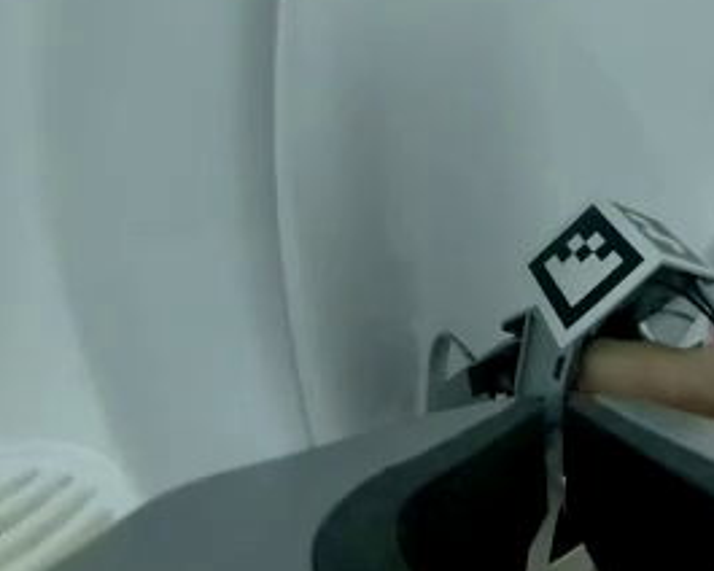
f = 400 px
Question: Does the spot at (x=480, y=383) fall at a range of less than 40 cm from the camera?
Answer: yes

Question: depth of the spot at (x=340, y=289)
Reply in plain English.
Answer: From the viewpoint of this photo, the spot at (x=340, y=289) is 36.2 cm away.

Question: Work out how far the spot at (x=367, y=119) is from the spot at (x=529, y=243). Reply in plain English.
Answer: distance from the spot at (x=367, y=119) to the spot at (x=529, y=243) is roughly 20.5 cm

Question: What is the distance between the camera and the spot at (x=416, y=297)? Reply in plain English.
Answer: The camera is separated from the spot at (x=416, y=297) by 38.1 cm.

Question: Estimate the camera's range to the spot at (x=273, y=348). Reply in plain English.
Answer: The camera is separated from the spot at (x=273, y=348) by 36.9 cm.

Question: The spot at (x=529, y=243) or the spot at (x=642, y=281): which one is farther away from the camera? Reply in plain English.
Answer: Comparing how far the spot at (x=529, y=243) and the spot at (x=642, y=281) are from the camera, the farther is the spot at (x=529, y=243).

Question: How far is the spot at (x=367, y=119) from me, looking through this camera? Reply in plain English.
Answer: From the viewpoint of this photo, the spot at (x=367, y=119) is 31.2 cm away.

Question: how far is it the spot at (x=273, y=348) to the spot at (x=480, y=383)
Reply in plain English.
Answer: In the real scene, the spot at (x=273, y=348) and the spot at (x=480, y=383) are separated by 18.9 cm, point to point.

